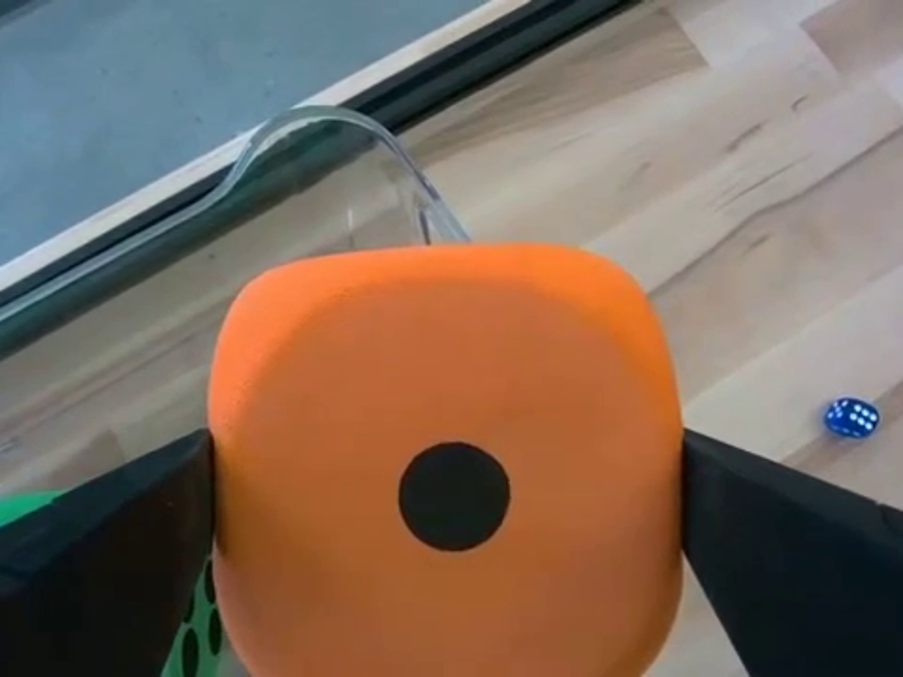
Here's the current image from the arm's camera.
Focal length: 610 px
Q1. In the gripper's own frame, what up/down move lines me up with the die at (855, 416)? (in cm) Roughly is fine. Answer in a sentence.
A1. The up/down move of the end effector in its own frame that lines it up with the die at (855, 416) is 6 cm down.

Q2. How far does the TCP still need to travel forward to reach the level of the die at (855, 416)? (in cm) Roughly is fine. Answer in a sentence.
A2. Only counting the approach direction, the die at (855, 416) is forward of the fingertip plane by 14 cm.

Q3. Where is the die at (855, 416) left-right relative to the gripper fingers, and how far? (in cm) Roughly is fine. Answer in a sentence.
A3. The left/right displacement of the die at (855, 416) relative to the tool tip is 19 cm to the right.

